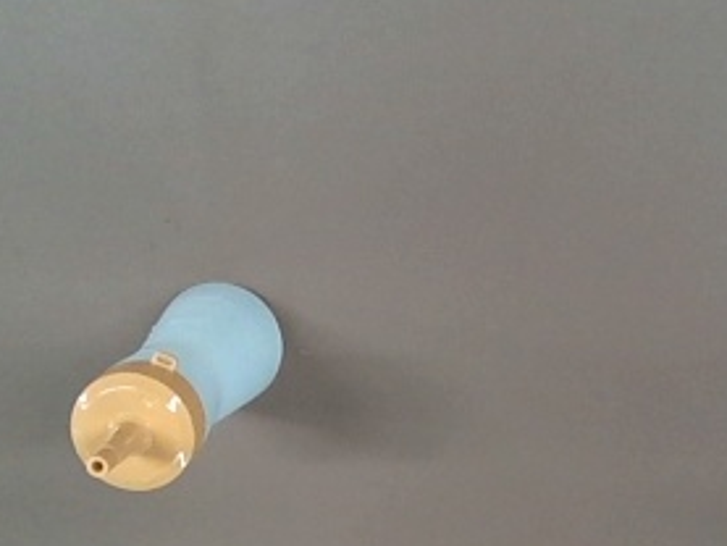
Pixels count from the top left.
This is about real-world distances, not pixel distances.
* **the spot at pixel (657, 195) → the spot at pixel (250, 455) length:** 27.3 cm.
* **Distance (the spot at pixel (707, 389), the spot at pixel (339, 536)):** 23.1 cm.
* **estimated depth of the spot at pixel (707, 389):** 55.0 cm.
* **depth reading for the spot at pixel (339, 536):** 59.7 cm.
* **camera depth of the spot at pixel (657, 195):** 53.6 cm.
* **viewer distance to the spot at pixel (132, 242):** 58.3 cm.
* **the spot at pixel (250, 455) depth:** 59.6 cm.
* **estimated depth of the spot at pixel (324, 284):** 57.1 cm.
